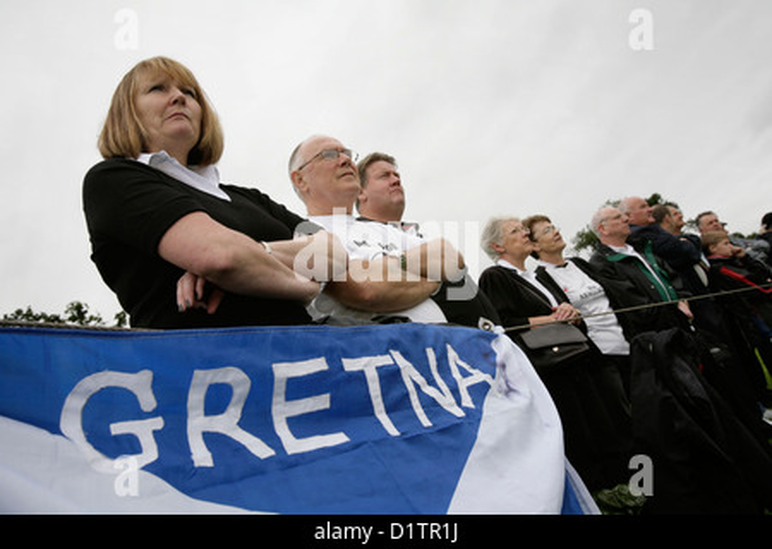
how long the black handbag seen at (x=553, y=345) is? Around 25 cm long.
Of the two, the elderly woman seen at (x=568, y=376) and the man with glasses seen at (x=367, y=244), which is closest to the camera? The man with glasses, by the look of it.
